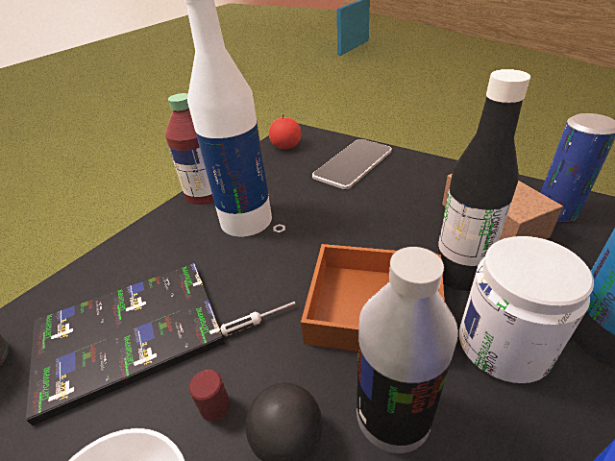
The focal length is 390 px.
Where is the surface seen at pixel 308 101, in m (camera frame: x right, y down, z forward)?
(0.010, -0.854, 2.579)

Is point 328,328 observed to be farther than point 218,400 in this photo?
Yes

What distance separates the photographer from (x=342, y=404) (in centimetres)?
35.3

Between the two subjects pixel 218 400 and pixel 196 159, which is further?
pixel 196 159

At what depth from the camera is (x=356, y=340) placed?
0.383m

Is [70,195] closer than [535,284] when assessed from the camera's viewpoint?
No

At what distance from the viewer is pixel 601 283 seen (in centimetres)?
34.5

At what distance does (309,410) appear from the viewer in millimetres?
299

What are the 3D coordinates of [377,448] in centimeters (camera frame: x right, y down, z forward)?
(5.8, 18.1, 32.3)

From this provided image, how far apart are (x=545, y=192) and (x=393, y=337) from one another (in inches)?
15.89

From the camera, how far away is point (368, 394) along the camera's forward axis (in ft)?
0.936

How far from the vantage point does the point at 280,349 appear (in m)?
0.403

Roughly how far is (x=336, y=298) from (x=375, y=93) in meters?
2.413

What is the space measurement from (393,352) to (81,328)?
353 mm

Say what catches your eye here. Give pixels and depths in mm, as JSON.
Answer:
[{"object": "cylinder", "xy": [209, 395], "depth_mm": 325}, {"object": "jar", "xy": [524, 307], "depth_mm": 300}, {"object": "bottle", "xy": [482, 182], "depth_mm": 359}]

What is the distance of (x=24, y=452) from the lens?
1.114 feet

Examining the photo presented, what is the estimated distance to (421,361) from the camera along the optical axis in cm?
23.7

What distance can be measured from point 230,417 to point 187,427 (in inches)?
1.48
